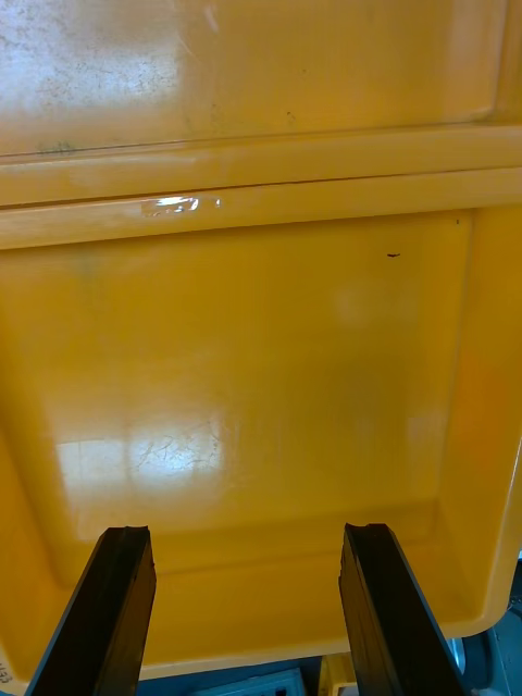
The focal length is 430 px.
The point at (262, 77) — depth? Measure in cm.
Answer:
21.0 cm
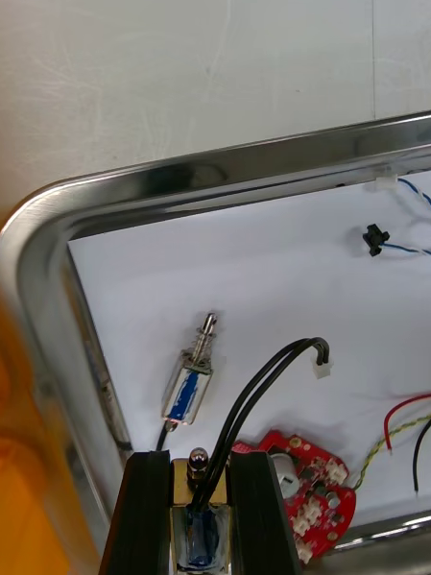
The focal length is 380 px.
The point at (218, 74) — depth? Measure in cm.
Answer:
14.6 cm
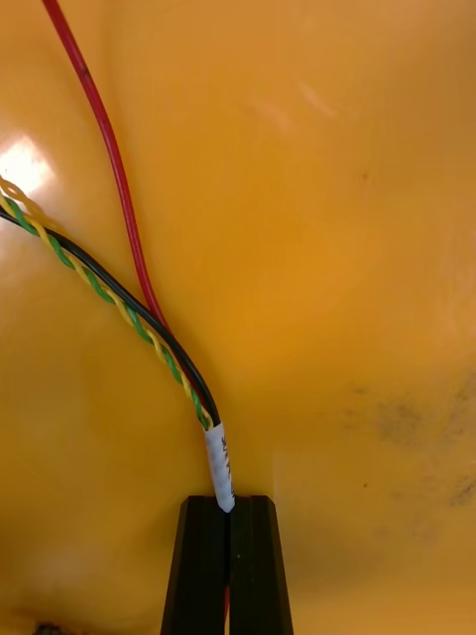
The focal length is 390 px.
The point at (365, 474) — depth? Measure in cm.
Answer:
9.4 cm
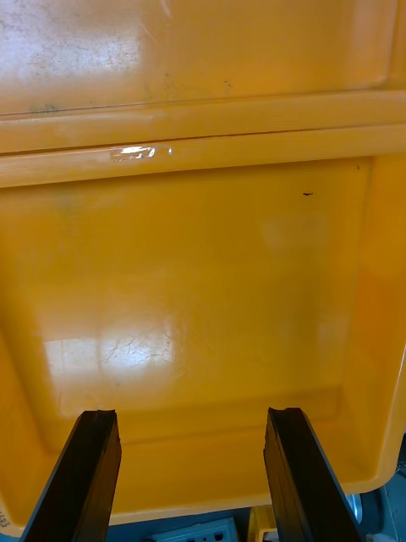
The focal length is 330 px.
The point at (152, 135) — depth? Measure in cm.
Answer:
16.4 cm
